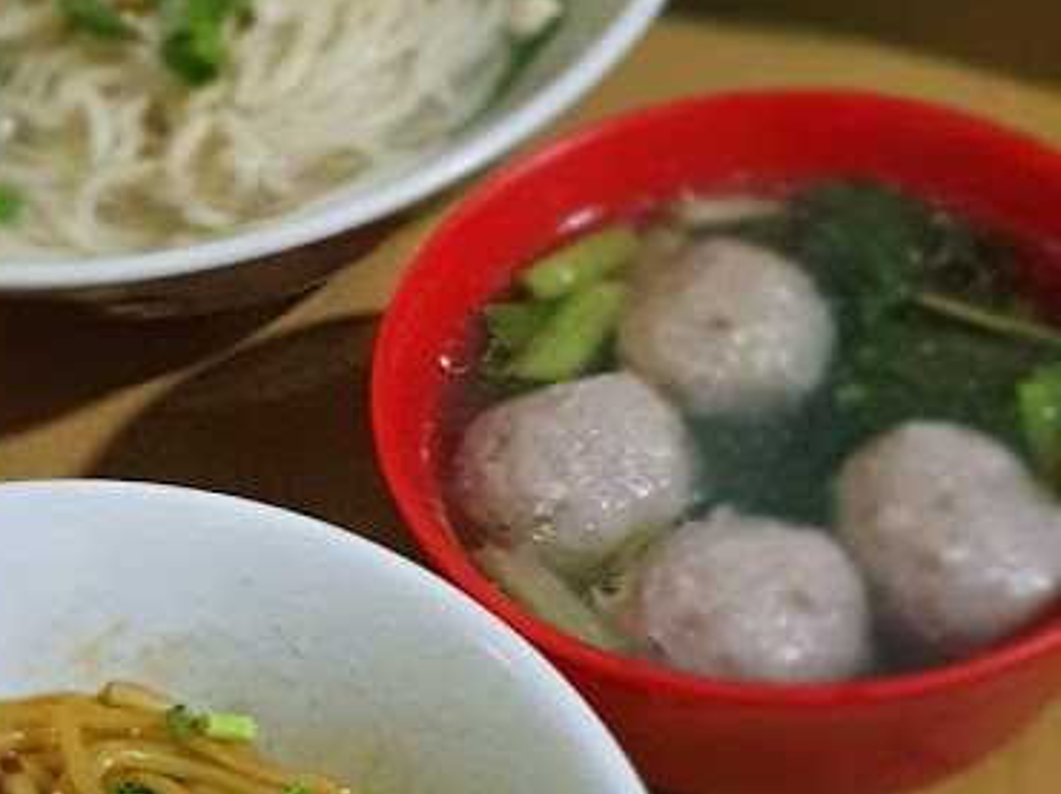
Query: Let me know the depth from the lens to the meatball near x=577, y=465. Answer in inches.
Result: 22.8 inches.
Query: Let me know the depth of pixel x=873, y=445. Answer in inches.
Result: 23.0 inches.
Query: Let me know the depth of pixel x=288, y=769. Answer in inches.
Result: 21.9 inches.
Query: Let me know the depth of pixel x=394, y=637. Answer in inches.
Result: 21.3 inches.
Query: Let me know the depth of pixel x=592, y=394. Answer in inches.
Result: 23.1 inches.
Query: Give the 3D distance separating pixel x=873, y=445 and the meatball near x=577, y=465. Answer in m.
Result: 0.048 meters.
